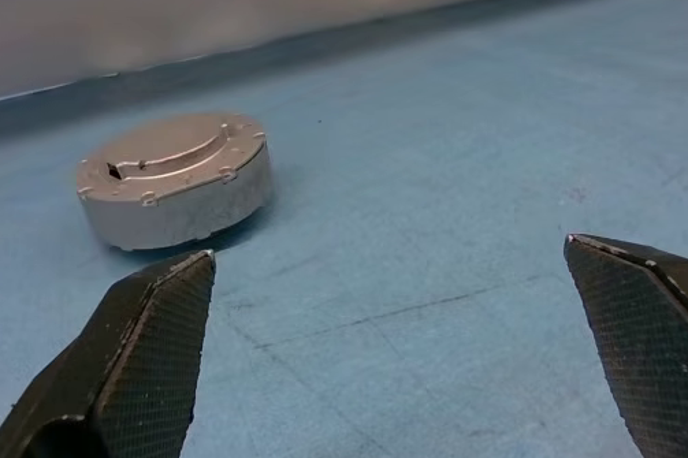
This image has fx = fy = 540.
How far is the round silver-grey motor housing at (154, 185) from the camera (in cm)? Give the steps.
Physical size ≈ 8.6 cm
Edges: (81, 202), (268, 159)
Size in pixels = √((268 - 81)² + (202 - 159)²) = 192 px
Distance = focal length · physical size / size in pixels = 540 · 8.6 / 192 = 24.2 cm
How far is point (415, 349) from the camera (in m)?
0.18
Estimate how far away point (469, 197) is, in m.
0.26
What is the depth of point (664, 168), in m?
0.27
